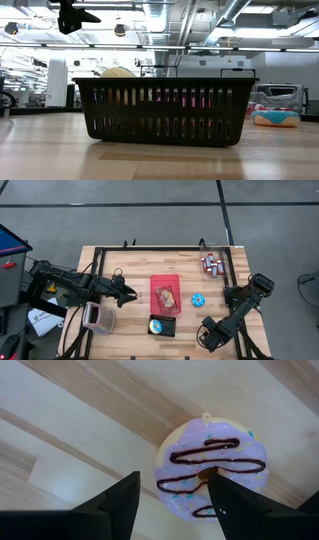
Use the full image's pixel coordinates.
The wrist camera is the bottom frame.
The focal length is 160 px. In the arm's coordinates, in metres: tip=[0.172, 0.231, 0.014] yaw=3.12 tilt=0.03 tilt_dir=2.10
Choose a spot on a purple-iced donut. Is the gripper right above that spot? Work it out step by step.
Purple-iced donut: pixel (219, 452)
Spot straight below the gripper: (175, 478)
Offset right in the image ≈ 0.028 m
Offset up in the image ≈ 0.019 m
Image right, in the arm's axes = (cos(yaw), sin(yaw)) = (cos(3.12), sin(3.12)) = (-1.000, 0.022)
Image up, in the arm's axes = (-sin(yaw), cos(yaw)) = (-0.022, -1.000)
Move = offset right × image right + offset up × image up = 0.028 × (-1.000, 0.022) + 0.019 × (-0.022, -1.000) = (-0.028, -0.018) m
Target = tip + move = (0.172, 0.231) + (-0.028, -0.018) = (0.144, 0.213) m
Distance to move = √((-0.028)² + (-0.018)²) = 0.033 m
Lined up (within 0.02 m)? 0.033 ≥ 0.02, so no
